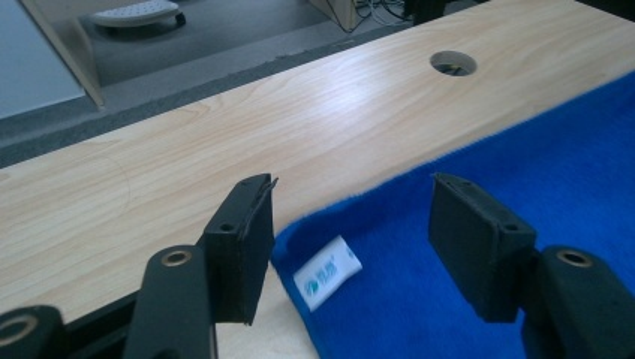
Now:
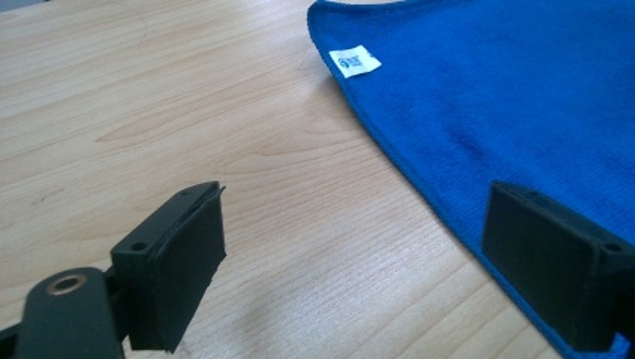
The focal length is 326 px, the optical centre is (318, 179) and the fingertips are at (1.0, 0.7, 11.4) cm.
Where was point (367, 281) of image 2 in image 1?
out of view
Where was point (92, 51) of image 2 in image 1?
[74, 226]
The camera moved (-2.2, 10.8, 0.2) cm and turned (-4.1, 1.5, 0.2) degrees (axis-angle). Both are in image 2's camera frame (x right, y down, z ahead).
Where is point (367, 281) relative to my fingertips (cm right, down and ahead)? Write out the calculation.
Match in image 1: out of view, so can't triangulate
Estimated depth ≈ 13.5 cm
Right of the camera = (x - centre x) · depth / focal length = (367 - 318) · 13.5 / 326 = 2.0 cm
Down from the camera = (y - centre y) · depth / focal length = (281 - 179) · 13.5 / 326 = 4.2 cm
From the fingertips = (right, down, depth) - fingertips = (2.0, 4.2, 13.5) - (1.0, 0.7, 11.4) = (1.0, 3.5, 2.1) cm
Between the fingers? no
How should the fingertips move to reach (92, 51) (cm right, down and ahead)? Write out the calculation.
Match in image 1: (74, 226)
Lens distortion: small
Without the rotation = (74, 226) rotated by (4.1, -1.5, -0.2) degrees = (63, 204)
Parallax in y = 204 - 51 = 153 px
Pixels from centre = 204 - 179 = 25 px
Depth = (focal length · move down - pixels from centre · move ahead) / parallax = (326 · 10.8 - 25 · 0.2) / 153 = (3520.8 - 5) / 153 = 3515.8 / 153 = 23.0 cm
Right of the camera ≈ -16.1 cm
Down from the camera ≈ -9.2 cm
From the fingertips = (right, down, depth) - fingertips = (-16.1, -9.2, 23.0) - (1.0, 0.7, 11.4) = (-17.1, -9.9, 11.6) cm
Between the fingers? no
